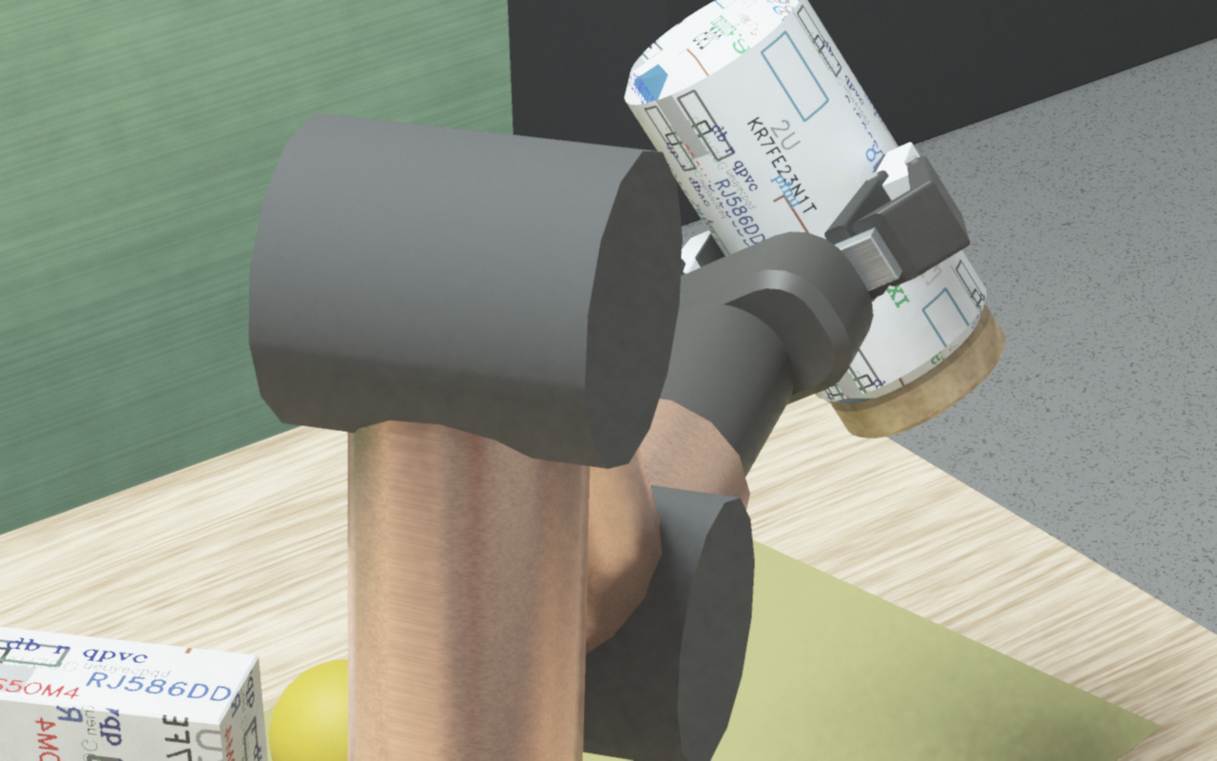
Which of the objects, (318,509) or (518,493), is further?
(318,509)

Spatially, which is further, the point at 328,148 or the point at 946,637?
the point at 946,637

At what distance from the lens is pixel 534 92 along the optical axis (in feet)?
11.088

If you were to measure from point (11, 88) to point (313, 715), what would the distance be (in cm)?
41.5

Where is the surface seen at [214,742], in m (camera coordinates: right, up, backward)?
(-0.116, -0.107, -1.026)

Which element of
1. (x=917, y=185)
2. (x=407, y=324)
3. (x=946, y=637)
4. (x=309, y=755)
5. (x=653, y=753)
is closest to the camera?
(x=407, y=324)

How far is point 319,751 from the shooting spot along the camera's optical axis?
126.1 centimetres

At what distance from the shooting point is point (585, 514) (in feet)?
2.800

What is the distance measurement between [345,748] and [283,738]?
2.5 centimetres

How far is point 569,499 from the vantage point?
84.0cm

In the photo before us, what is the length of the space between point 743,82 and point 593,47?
2156 millimetres

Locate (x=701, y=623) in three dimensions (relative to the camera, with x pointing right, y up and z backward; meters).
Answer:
(0.025, -0.067, -0.952)

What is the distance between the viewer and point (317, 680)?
127.3 cm

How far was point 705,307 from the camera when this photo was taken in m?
1.078

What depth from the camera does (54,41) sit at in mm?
1557

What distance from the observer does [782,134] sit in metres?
1.130

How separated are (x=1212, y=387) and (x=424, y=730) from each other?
86.46 inches
